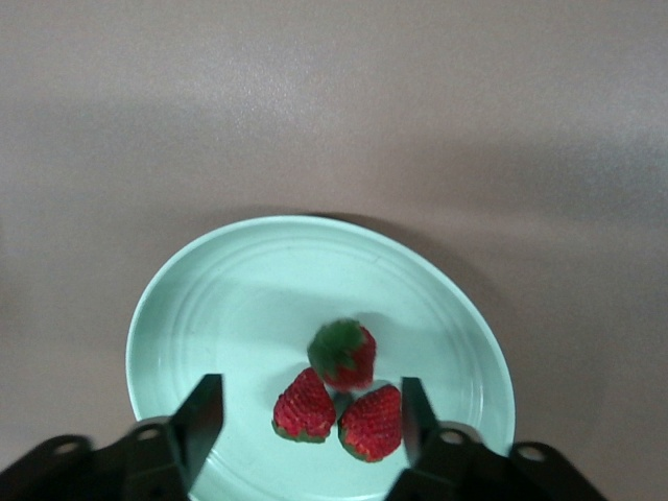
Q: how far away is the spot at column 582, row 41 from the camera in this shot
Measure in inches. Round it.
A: 6 inches
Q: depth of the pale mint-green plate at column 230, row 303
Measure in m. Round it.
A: 0.22 meters
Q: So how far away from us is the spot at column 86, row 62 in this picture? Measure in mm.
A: 201 millimeters
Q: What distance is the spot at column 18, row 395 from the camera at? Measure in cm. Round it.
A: 28 centimeters
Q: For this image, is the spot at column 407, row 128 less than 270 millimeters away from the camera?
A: Yes
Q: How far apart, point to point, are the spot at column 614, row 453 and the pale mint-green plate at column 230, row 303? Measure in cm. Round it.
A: 21 centimeters
